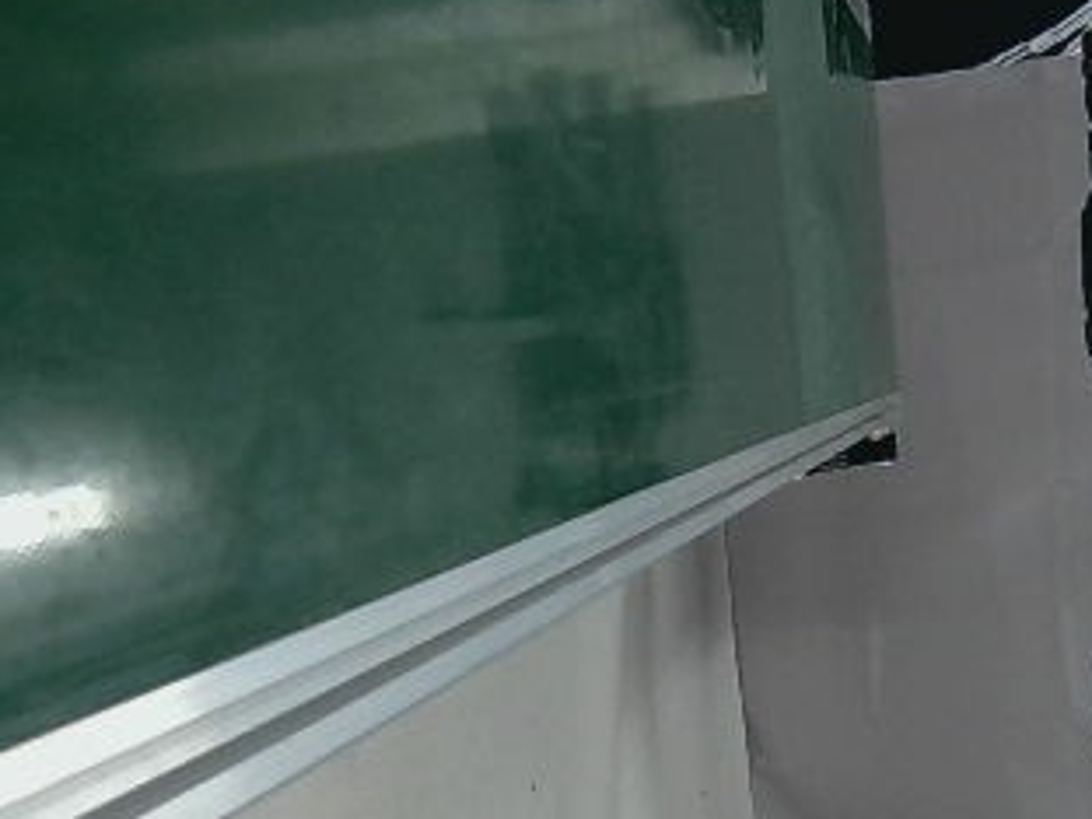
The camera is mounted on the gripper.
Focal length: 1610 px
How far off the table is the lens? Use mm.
95 millimeters.
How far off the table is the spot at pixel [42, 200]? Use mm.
0 millimeters.
